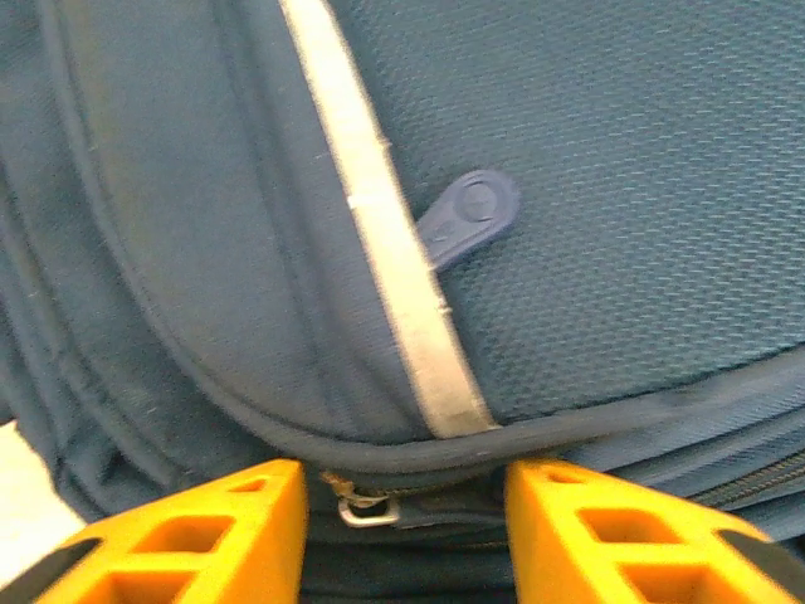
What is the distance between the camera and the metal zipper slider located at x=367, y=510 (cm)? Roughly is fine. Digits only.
10
